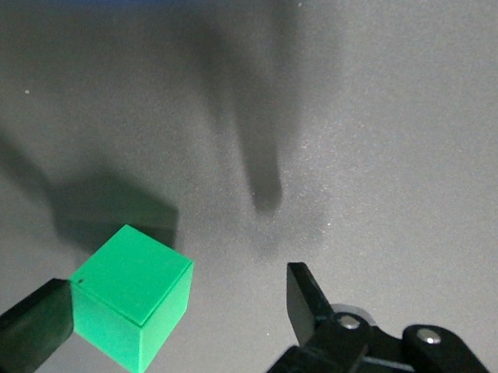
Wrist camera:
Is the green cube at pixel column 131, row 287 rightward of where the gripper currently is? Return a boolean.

false

